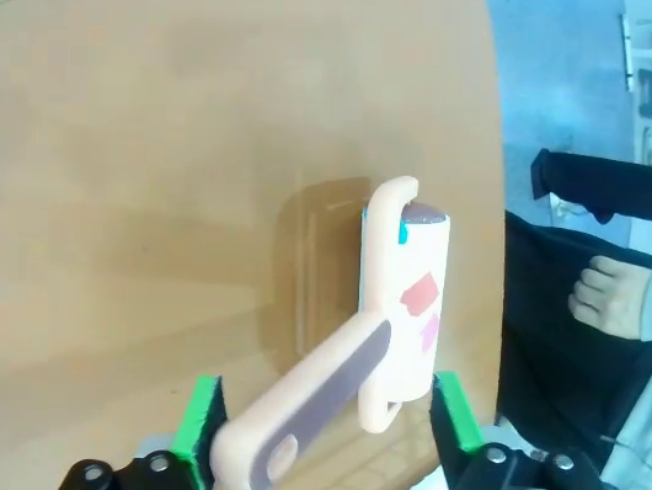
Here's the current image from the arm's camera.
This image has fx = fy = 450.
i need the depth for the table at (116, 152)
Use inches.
The range from the camera to the table at (116, 152) is 6.4 in.
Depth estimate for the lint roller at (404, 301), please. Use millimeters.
The camera is separated from the lint roller at (404, 301) by 207 mm.
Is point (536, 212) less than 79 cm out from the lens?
no
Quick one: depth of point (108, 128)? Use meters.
Looking through the camera, point (108, 128) is about 0.158 m away.
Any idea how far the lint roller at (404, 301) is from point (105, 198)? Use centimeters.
distance from the lint roller at (404, 301) to point (105, 198) is roughly 14.0 cm
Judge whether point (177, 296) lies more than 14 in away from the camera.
no
